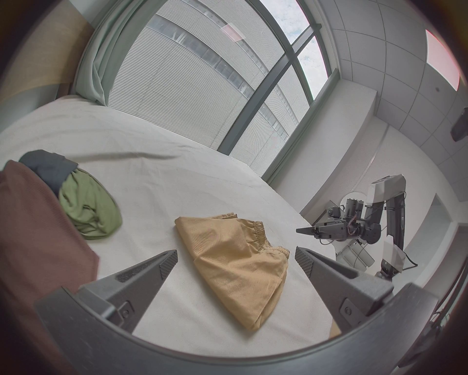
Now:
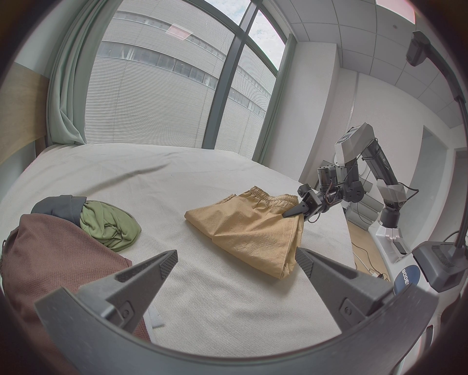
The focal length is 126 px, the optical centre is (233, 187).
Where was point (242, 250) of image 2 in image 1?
[222, 287]
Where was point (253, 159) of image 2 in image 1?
[262, 178]
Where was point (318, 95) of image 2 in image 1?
[344, 136]
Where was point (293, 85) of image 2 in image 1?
[324, 119]
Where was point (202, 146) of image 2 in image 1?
[218, 150]
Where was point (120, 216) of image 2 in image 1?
[103, 201]
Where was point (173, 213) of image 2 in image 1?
[163, 215]
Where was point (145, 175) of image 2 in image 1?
[149, 161]
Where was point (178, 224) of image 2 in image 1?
[164, 231]
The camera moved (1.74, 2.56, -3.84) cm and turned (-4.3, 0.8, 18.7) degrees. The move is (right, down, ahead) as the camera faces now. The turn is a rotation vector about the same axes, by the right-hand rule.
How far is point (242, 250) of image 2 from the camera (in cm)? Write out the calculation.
Match in image 1: (222, 287)
Lens distortion: too large to triangulate
Depth ≈ 22.0 cm
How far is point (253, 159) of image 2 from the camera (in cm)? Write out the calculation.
Match in image 1: (262, 178)
Lens distortion: small
Corrected for the turn = (262, 178) rotated by (4.3, -0.8, -18.7) degrees = (255, 160)
Disparity in x = 255 - 253 = 2 px, too small to triangulate
Depth ≈ 211.2 cm
